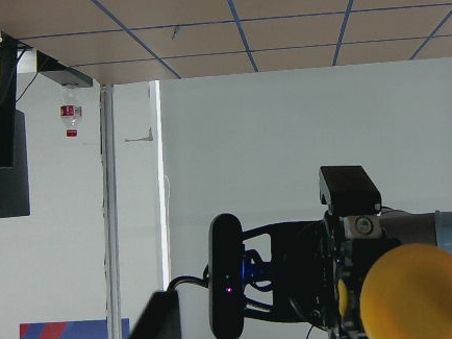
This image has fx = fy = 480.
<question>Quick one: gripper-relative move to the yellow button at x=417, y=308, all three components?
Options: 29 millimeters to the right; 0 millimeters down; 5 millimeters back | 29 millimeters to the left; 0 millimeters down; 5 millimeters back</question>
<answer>29 millimeters to the right; 0 millimeters down; 5 millimeters back</answer>
